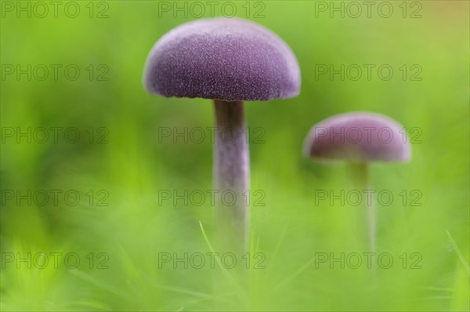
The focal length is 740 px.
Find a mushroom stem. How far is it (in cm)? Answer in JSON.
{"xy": [231, 176], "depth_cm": 14.7}
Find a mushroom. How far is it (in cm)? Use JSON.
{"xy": [229, 84], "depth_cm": 12.9}
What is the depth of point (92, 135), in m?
0.191
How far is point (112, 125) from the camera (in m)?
0.189
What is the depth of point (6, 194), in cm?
16.9
